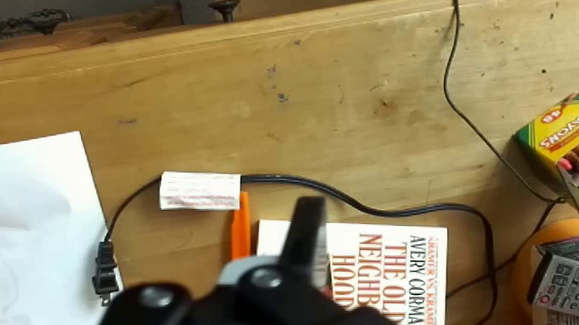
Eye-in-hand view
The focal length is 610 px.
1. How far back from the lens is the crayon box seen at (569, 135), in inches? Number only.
20
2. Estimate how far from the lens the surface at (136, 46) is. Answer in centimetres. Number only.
52
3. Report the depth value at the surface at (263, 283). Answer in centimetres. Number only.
11
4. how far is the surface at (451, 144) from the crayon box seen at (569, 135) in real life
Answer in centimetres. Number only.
11
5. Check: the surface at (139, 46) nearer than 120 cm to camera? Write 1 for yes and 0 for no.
1
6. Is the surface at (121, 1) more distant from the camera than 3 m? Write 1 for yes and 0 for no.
0
